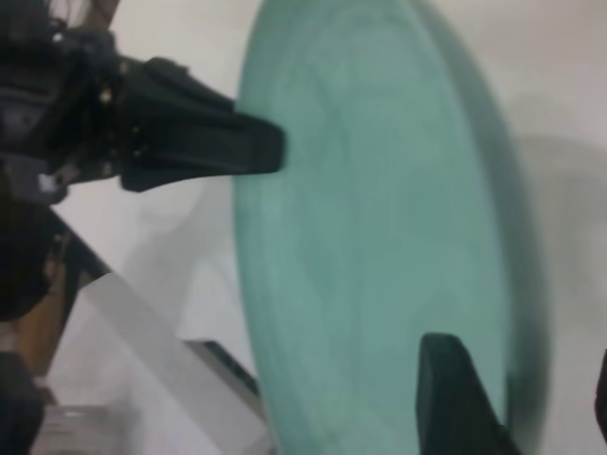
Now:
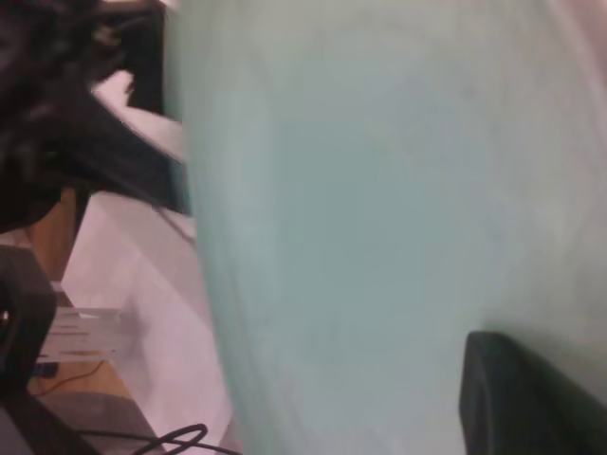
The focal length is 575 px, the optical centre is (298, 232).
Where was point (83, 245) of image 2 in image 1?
[72, 338]
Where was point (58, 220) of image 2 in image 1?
[47, 312]
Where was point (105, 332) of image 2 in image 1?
[91, 430]
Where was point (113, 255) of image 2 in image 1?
[102, 349]
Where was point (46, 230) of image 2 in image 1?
[35, 323]
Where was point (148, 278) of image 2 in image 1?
[137, 372]
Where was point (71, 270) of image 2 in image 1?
[58, 365]
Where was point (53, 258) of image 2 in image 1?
[40, 351]
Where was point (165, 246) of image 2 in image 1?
[155, 339]
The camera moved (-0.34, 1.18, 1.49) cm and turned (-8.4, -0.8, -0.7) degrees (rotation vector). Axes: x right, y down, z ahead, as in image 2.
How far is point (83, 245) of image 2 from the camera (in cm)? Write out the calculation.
Same point in image 1: (72, 338)
Lens distortion: small
Corrected for the turn = (72, 338) rotated by (8.4, 0.8, 0.7) degrees = (84, 250)
Disparity in y = 250 - 245 = 5 px, too small to triangulate
Depth by eye ≈ 151.8 cm
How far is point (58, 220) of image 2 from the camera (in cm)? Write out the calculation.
Same point in image 1: (47, 312)
Lens distortion: small
Corrected for the turn = (47, 312) rotated by (8.4, 0.8, 0.7) degrees = (58, 224)
Disparity in y = 224 - 220 = 4 px, too small to triangulate
Depth by eye ≈ 203.1 cm
